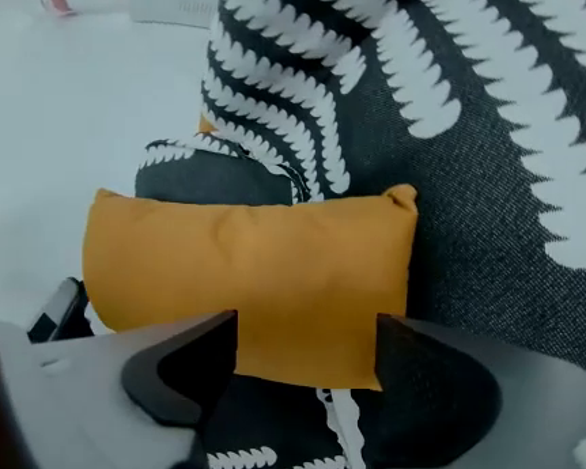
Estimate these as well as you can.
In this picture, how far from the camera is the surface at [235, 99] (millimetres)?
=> 249 mm
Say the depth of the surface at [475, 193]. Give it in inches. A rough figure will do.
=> 4 in
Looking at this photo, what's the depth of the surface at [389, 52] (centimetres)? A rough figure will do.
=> 14 cm
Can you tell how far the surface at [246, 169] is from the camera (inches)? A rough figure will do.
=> 12 in
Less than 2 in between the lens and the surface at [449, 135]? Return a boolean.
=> false
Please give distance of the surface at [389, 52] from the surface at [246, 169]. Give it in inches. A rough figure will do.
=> 10 in
